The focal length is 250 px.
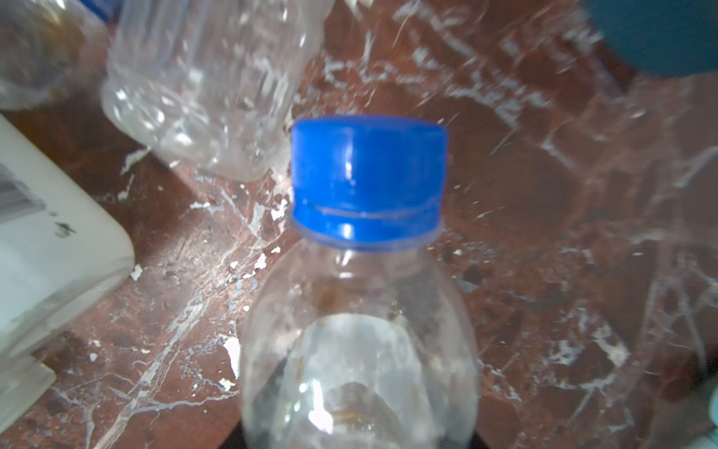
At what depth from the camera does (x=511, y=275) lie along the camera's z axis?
0.612ft

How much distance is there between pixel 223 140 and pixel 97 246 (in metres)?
0.066

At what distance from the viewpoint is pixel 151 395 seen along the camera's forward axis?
0.517 feet

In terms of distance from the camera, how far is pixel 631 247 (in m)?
0.201

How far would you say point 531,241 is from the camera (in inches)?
7.24

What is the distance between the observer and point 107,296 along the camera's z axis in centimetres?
14.3

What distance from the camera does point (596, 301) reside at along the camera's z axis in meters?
0.206

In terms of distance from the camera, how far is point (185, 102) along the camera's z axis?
0.079 m

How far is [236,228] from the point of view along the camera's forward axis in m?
0.147

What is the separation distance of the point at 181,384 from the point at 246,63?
0.178 m

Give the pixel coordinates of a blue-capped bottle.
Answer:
[361,311]

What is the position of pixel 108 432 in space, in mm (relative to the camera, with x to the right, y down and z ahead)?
(-151, 121, 157)

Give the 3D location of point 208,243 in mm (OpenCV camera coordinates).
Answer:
(-82, 10, 146)

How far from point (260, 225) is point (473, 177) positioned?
139mm

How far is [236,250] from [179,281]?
37 mm

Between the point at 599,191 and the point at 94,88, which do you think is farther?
the point at 599,191

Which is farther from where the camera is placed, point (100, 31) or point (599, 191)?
point (599, 191)

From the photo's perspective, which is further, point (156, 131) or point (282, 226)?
point (282, 226)
